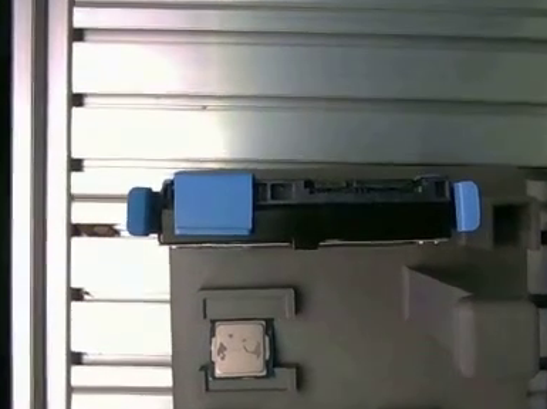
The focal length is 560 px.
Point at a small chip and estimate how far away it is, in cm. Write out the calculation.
Location: (240, 354)
Opposite edges: (212, 349), (269, 349)
Size in the image = 269 - 212 = 57 px
True size ≈ 3.3 cm
Depth = focal length × true size / size in the image = 560 × 3.3 / 57 = 32.4 cm
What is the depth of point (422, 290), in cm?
30.5
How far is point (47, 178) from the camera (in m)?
0.343
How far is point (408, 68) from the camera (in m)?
0.347
